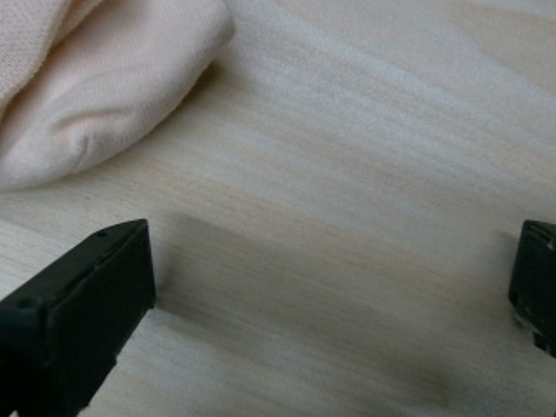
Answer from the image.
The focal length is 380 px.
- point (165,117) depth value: 10.5 cm.
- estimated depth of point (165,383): 10.6 cm.
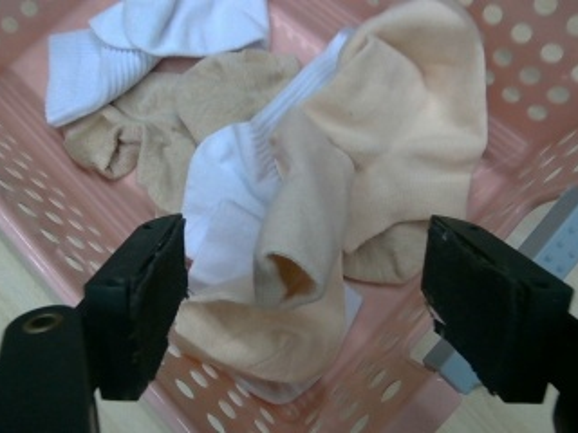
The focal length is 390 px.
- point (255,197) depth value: 19.1 cm.
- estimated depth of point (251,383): 17.2 cm.
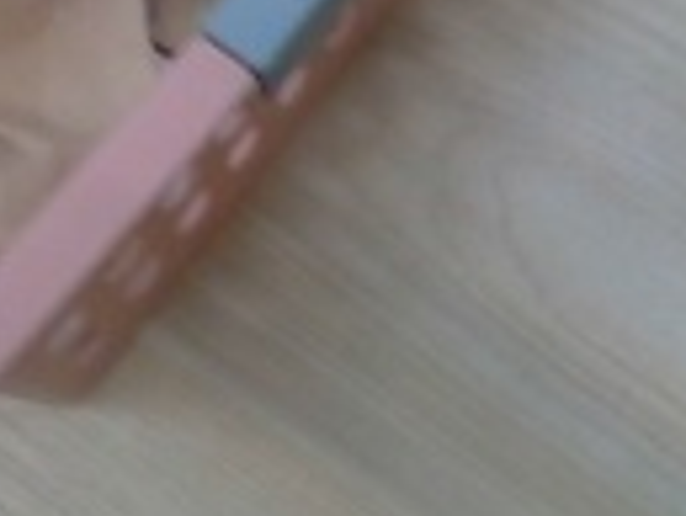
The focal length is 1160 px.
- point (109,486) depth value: 22.3 cm.
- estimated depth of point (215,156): 19.8 cm.
